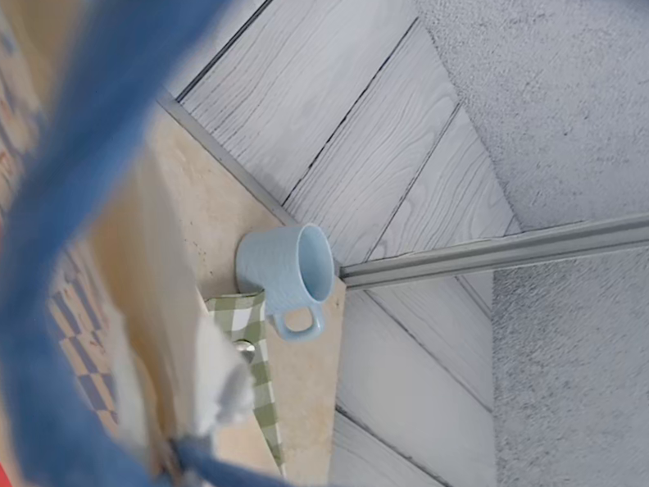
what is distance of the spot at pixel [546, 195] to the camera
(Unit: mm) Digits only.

771

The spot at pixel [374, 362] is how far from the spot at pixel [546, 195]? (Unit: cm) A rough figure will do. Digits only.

30

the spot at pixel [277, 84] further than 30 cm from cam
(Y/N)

Y

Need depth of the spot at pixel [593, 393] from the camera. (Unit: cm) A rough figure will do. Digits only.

76

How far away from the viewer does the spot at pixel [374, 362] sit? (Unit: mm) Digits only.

870

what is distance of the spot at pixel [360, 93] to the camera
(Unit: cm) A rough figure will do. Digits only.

63

